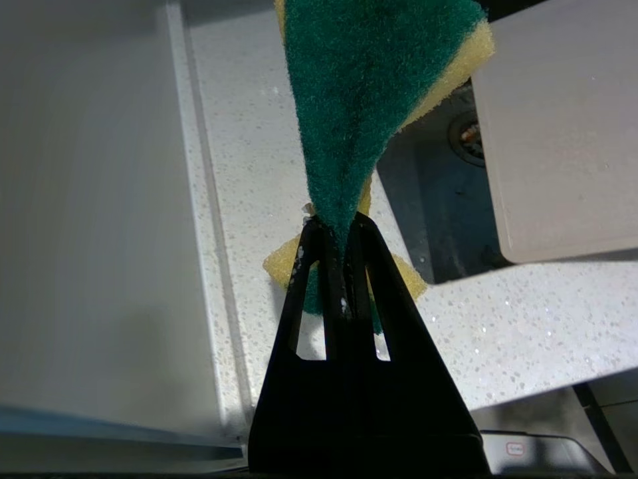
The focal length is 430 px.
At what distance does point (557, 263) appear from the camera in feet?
1.20

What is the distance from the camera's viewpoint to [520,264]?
372 mm

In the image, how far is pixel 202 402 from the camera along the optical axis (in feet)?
0.93

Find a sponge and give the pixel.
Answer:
(359, 87)

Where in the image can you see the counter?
(539, 319)

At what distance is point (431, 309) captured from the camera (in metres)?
0.35
